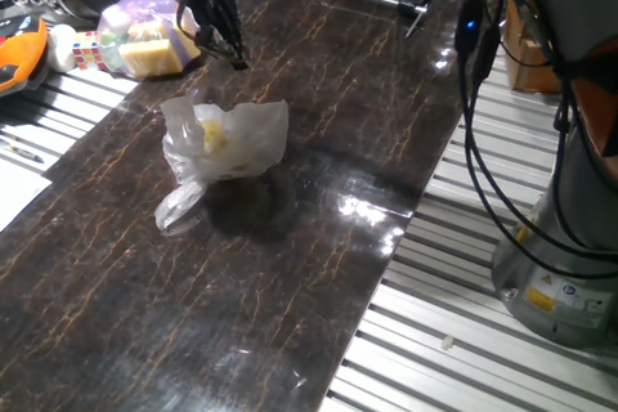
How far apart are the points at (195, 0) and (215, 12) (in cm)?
3.8
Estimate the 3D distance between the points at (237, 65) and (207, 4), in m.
0.104
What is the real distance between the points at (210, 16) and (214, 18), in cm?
0.9
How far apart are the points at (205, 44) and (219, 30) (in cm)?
4.2
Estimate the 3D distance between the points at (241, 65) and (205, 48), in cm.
7.8
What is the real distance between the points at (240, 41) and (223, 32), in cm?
4.3
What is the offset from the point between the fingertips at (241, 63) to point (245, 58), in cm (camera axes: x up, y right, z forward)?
0.7, 0.6, -0.1
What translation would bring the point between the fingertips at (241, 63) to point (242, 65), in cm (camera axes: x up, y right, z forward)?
-0.5, 0.4, -1.5
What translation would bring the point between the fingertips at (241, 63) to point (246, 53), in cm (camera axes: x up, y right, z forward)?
1.3, 0.8, -0.8
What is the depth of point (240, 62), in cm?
82.1
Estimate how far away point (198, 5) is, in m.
0.727
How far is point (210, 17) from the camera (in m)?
0.743
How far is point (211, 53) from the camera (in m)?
0.776
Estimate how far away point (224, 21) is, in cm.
76.6
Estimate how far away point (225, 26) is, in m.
0.769
